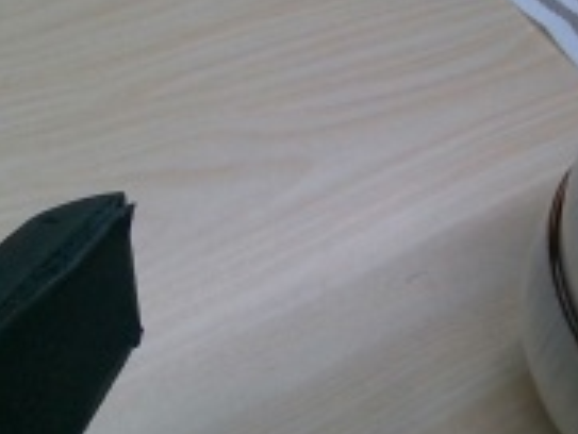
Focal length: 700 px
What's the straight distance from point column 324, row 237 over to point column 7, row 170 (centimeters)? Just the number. 10.9
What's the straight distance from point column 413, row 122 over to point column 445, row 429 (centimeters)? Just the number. 12.5
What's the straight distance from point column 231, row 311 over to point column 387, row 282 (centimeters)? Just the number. 5.2
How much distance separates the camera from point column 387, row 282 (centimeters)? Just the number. 23.1
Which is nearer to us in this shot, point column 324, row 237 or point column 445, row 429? point column 445, row 429
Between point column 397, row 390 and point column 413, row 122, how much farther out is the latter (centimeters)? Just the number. 6.8
